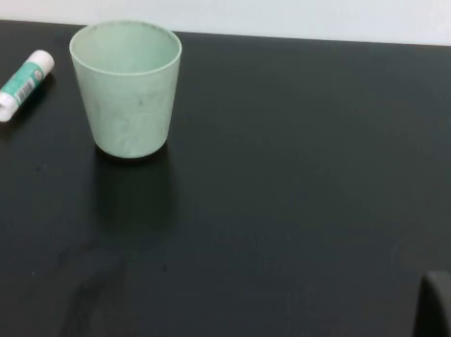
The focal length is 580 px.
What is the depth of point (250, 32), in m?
0.74
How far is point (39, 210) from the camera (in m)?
0.46
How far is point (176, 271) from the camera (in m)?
0.42
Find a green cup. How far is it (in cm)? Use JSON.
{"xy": [126, 59], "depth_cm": 52.7}
